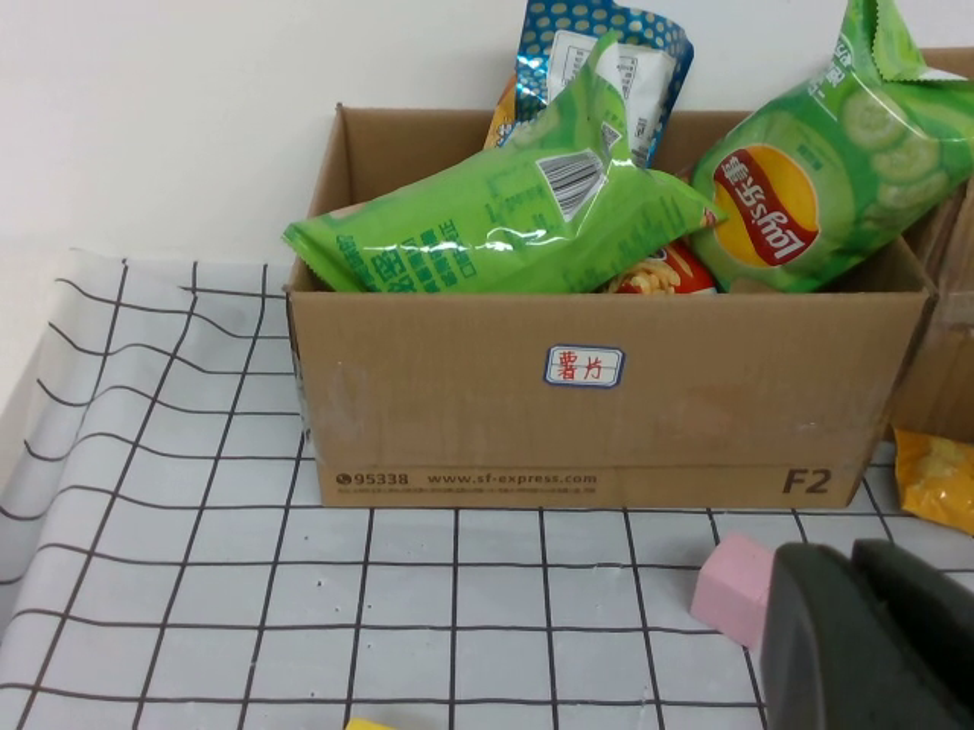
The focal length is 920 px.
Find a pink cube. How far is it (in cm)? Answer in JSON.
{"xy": [735, 587], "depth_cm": 44.7}
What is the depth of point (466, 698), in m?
0.438
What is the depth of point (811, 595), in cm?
9.5
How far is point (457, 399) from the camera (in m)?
0.470
